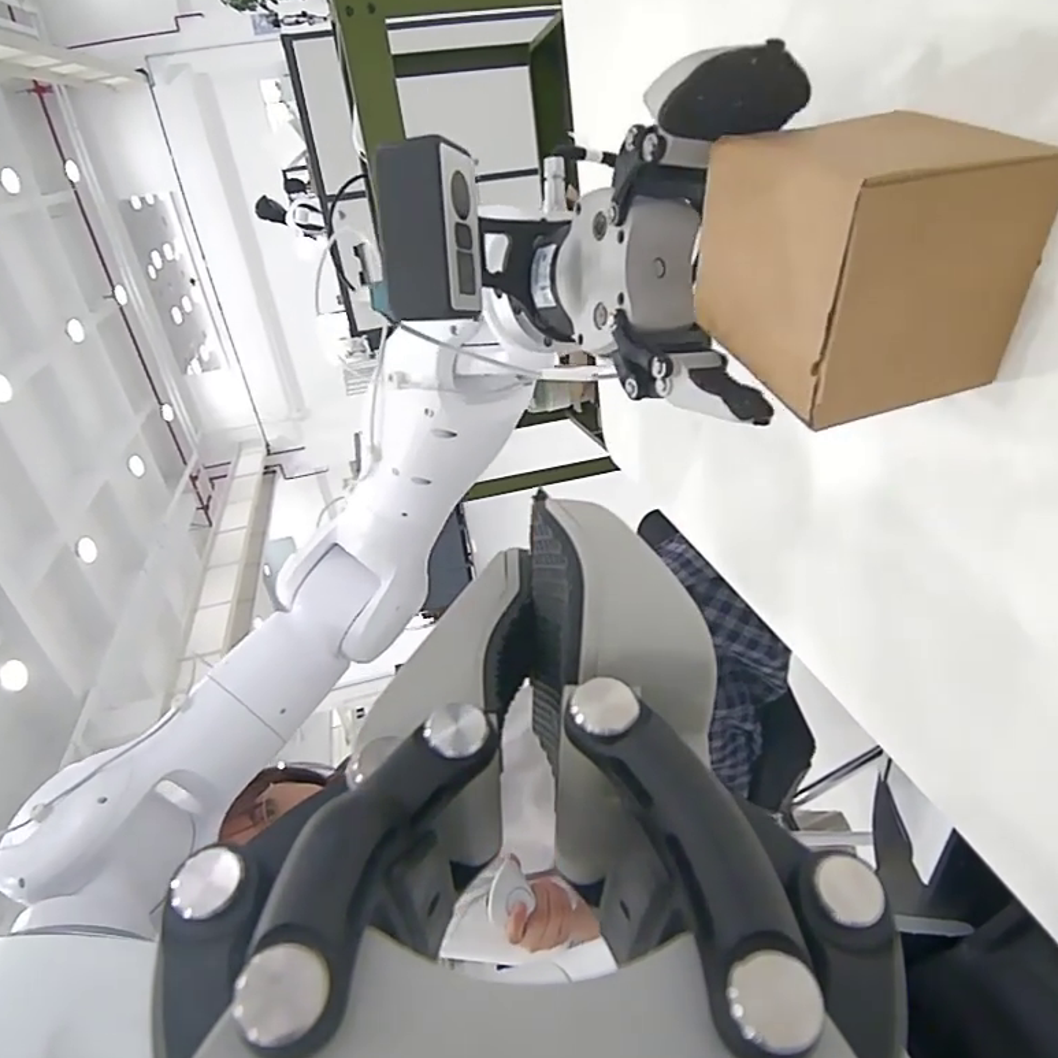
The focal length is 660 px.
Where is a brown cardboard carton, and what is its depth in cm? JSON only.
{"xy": [871, 255], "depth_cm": 18.5}
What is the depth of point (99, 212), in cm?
571.6
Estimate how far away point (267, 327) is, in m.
5.952
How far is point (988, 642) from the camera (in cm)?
27.1
